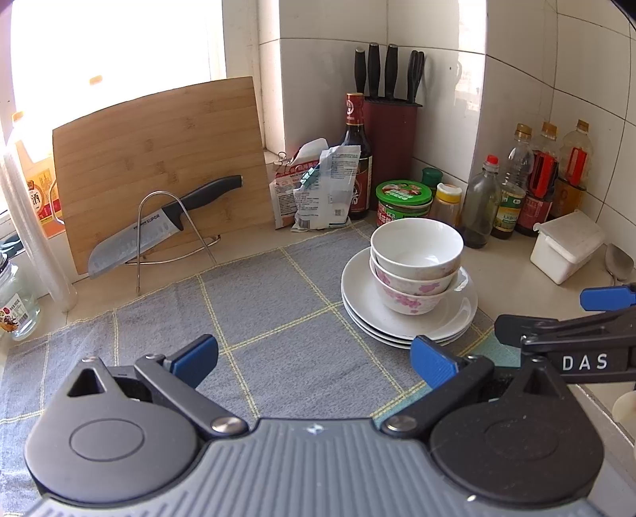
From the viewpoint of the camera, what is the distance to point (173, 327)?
37.3 centimetres

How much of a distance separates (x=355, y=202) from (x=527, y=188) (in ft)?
1.179

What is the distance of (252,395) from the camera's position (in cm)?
29.9

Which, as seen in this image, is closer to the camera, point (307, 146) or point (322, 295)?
point (322, 295)

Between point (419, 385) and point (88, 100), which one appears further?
point (88, 100)

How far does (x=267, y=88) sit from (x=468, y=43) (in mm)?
406

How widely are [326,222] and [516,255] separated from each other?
385mm

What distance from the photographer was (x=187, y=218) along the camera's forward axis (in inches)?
16.75

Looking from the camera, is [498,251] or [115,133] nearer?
[115,133]

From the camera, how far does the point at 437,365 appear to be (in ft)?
0.376

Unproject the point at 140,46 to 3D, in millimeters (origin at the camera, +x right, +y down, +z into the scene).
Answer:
(-382, -481, 425)

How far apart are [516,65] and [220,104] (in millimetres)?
570

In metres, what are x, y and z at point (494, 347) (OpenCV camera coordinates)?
(0.238, 0.107, 0.331)

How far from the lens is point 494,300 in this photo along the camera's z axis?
401 millimetres

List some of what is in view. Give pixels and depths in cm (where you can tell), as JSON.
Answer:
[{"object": "cutting board", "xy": [158, 158], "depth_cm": 39.0}, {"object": "grey checked cloth", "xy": [278, 330], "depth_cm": 37.2}, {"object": "wire stand", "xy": [158, 226]}]

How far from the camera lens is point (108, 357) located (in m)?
0.324

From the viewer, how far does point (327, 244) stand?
0.517 meters

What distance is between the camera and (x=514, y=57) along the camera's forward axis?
36.7cm
